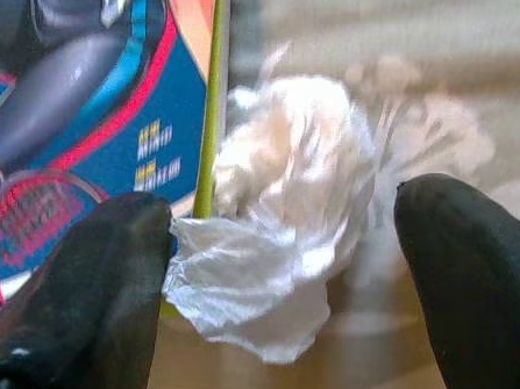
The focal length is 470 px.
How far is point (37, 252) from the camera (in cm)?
12.0
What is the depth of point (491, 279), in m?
0.064
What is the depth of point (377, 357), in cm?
11.1
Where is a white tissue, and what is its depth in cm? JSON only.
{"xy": [250, 271], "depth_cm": 8.8}
